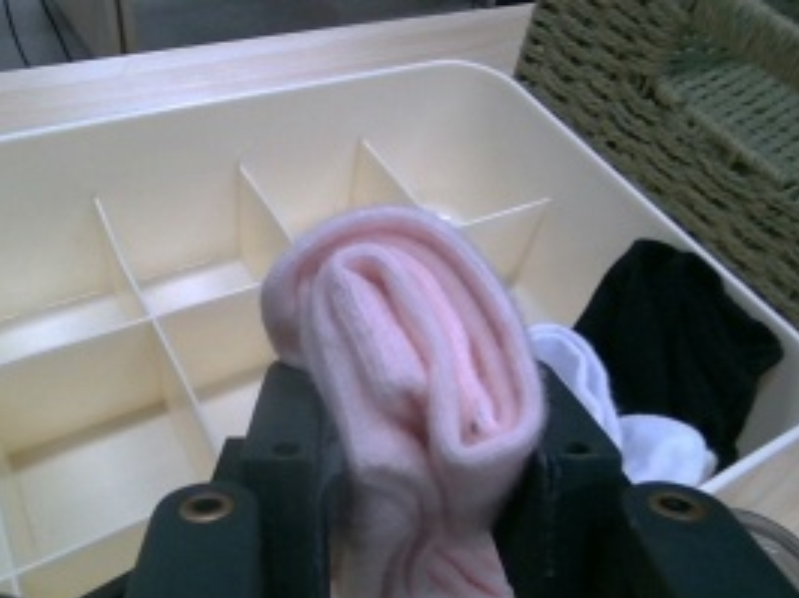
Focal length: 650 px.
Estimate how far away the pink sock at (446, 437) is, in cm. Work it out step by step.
Physical size ≈ 2.5 cm
Endpoints: (349, 464), (541, 413)
Size in the image = √((541 − 349)² + (464 − 413)²) = 199 px
Distance = focal length × physical size ÷ size in the image = 650 × 2.5 ÷ 199 = 8.2 cm
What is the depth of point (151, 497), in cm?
22.1
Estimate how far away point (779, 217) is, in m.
0.279
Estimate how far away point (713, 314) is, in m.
0.207
